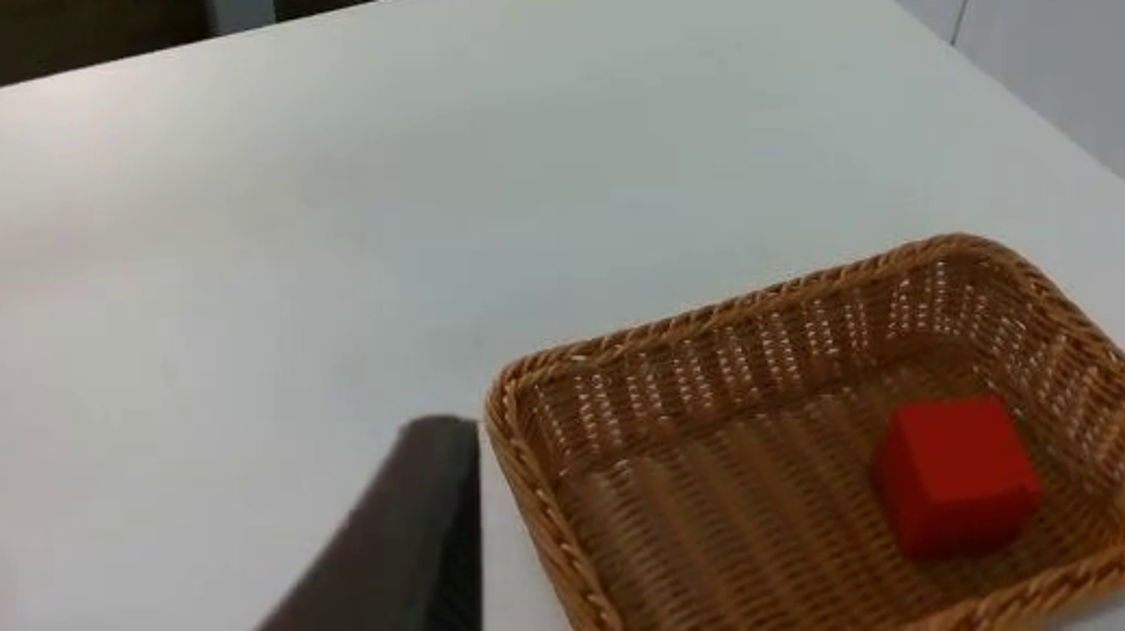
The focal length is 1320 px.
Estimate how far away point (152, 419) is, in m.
0.65
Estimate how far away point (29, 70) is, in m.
2.09
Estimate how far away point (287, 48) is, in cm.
89.1
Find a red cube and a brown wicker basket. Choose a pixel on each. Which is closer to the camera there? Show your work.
Red cube: pixel (957, 480), depth ~ 56.3 cm
Brown wicker basket: pixel (686, 456), depth ~ 63.1 cm
Comparison: 56.3 < 63.1
Closer to the camera: red cube
